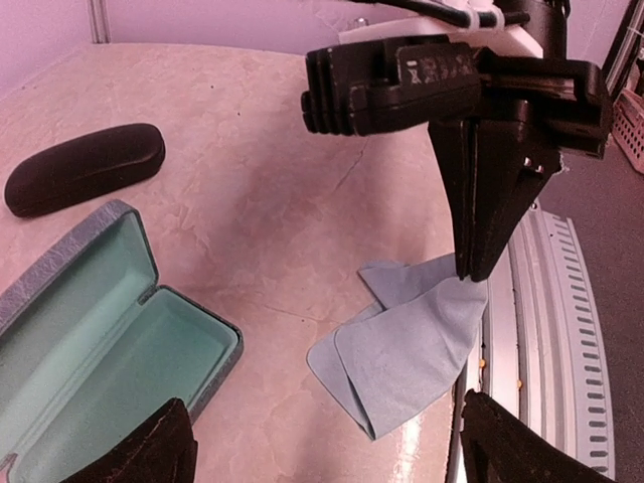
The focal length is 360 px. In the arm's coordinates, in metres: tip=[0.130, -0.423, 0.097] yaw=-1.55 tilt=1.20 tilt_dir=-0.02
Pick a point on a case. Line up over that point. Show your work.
Case: pixel (102, 344)
Spot straight below the gripper: (310, 458)
Offset right in the picture ≈ -0.121 m
Offset up in the picture ≈ 0.047 m
Picture right, in the arm's axes = (cos(yaw), sin(yaw)) = (cos(-1.55), sin(-1.55)) = (0.021, -1.000)
Picture up, in the arm's axes = (-sin(yaw), cos(yaw)) = (1.000, 0.021)
Move = offset right × picture right + offset up × picture up = -0.121 × (0.021, -1.000) + 0.047 × (1.000, 0.021) = (0.044, 0.122) m
Goal = tip + move = (0.130, -0.423) + (0.044, 0.122) = (0.174, -0.301) m
Distance to move = √(0.044² + 0.122²) = 0.130 m
Lined up to begin with (within 0.02 m)? 0.130 ≥ 0.02, so no
